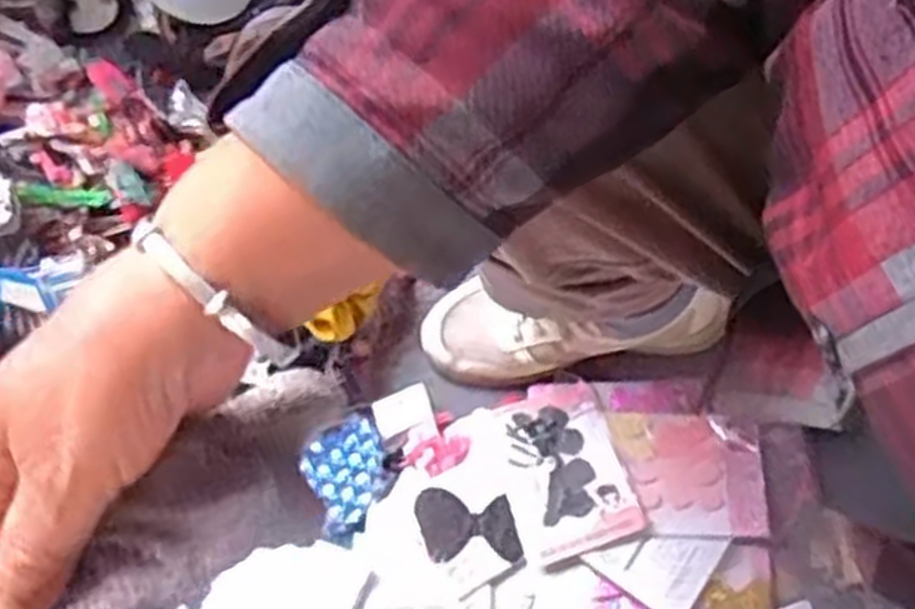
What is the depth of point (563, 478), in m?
0.750
